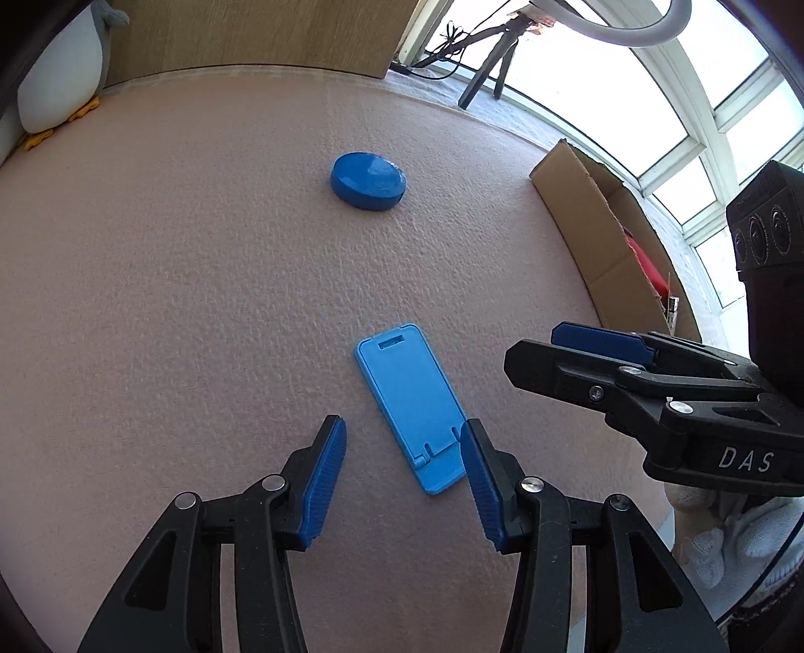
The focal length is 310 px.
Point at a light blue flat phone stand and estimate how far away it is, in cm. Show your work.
Location: (412, 402)
Endpoints: (382, 332), (458, 481)
Apparent span = sqrt((458 - 382)^2 + (481 - 332)^2) = 167 px
True span: about 8.0 cm
Distance = focal length * true span / apparent span = 310 * 8.0 / 167 = 14.9 cm
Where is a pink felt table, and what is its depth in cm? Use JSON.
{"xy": [176, 302], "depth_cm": 11.6}
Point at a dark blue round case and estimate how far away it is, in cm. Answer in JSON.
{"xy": [368, 181], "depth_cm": 17.2}
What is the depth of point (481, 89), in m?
0.420
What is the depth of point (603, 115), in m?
0.501
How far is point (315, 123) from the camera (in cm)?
19.9
